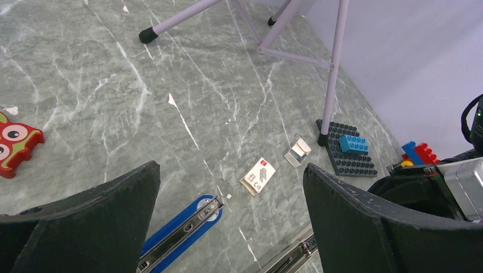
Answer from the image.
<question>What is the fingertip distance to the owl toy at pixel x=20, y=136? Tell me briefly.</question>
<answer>Looks like 21.9 cm.</answer>
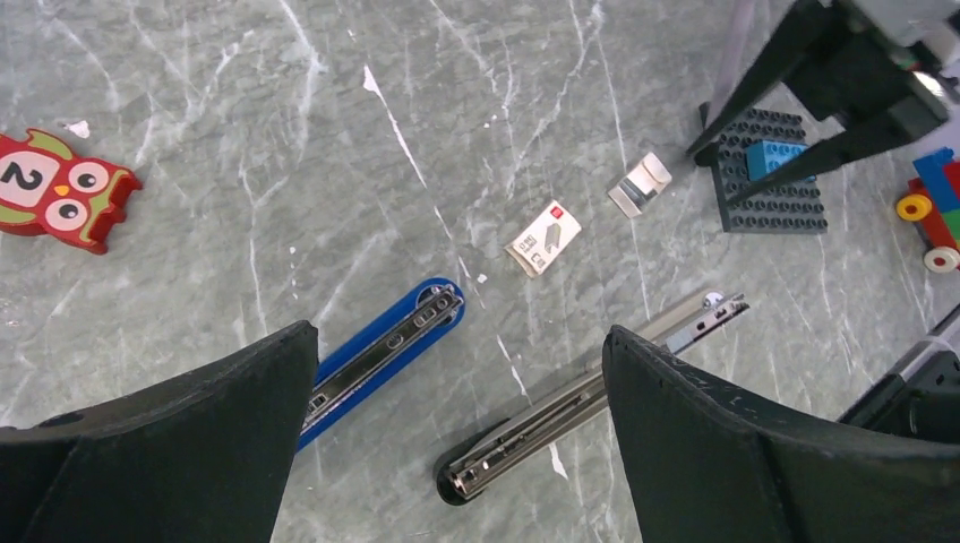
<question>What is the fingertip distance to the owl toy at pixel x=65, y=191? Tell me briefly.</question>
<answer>Looks like 24.7 cm.</answer>
